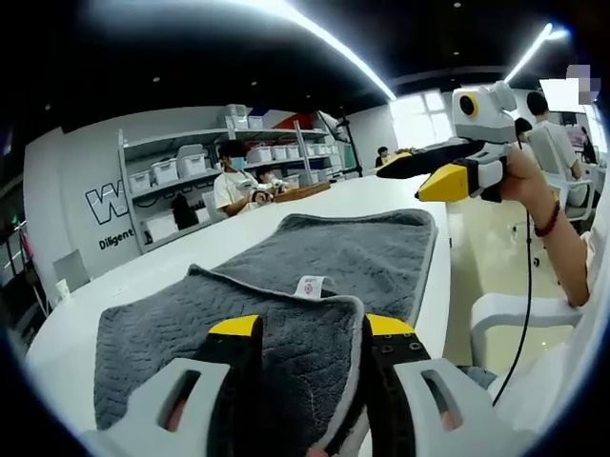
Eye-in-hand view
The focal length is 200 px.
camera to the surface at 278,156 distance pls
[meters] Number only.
3.1
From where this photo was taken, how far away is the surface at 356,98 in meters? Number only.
4.3
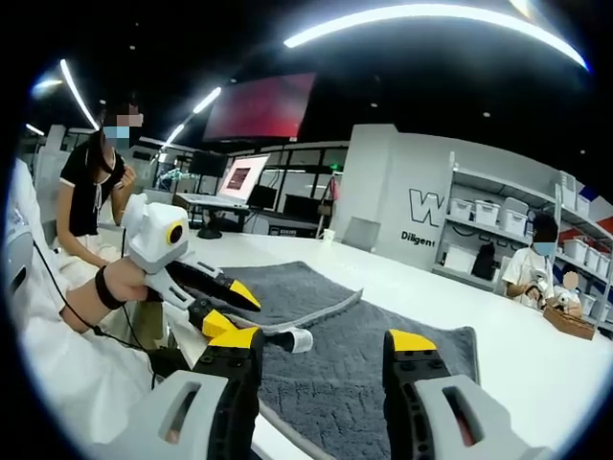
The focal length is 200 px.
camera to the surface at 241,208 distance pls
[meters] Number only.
0.8
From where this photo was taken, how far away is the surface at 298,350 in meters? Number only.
0.2
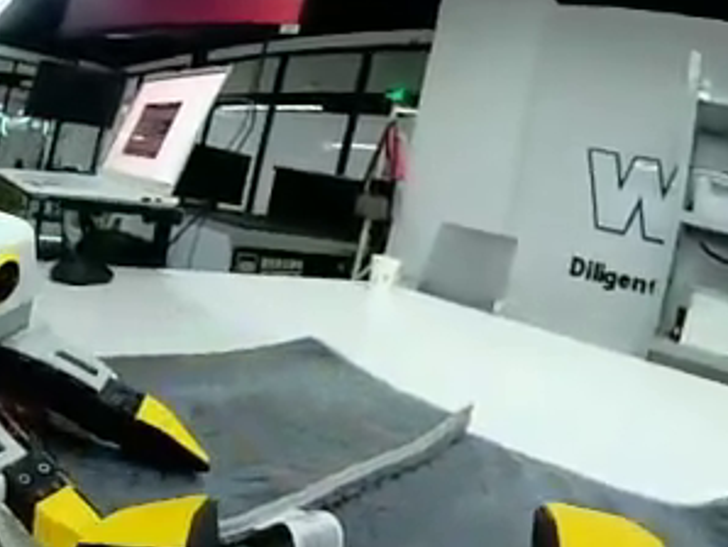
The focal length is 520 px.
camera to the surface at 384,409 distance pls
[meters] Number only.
0.4
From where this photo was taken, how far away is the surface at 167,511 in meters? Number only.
0.1
